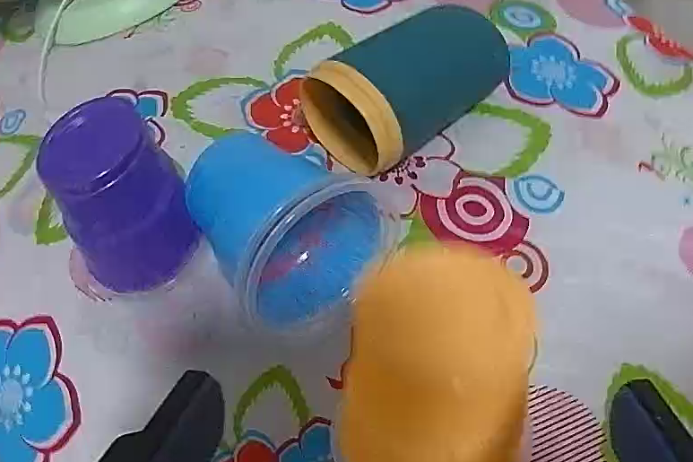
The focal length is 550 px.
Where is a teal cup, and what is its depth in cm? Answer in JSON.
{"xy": [411, 86], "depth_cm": 26.2}
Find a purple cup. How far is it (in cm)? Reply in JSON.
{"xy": [109, 193], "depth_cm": 19.9}
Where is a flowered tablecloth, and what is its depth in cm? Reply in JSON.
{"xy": [675, 283], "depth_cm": 25.7}
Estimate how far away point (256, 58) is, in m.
0.351
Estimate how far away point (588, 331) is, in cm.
24.2
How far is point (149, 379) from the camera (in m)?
0.225
